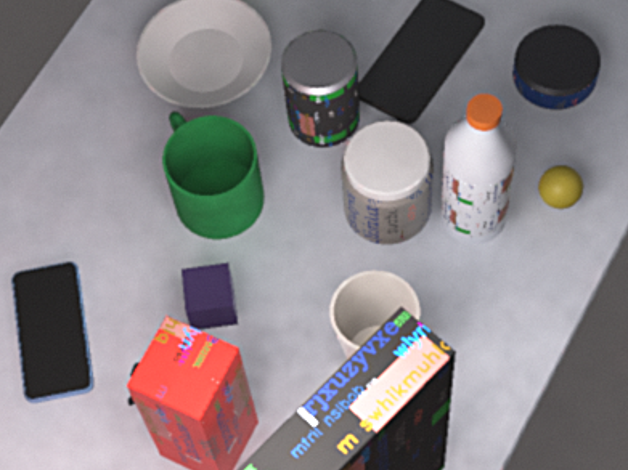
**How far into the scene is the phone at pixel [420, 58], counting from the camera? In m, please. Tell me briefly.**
Depth: 1.50 meters.

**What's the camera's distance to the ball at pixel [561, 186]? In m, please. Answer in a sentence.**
The ball at pixel [561, 186] sits about 1.38 meters away.

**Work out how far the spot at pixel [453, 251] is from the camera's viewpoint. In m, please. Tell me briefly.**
1.40 meters.

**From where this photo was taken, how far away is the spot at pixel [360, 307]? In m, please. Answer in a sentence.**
Its depth is about 1.33 meters.

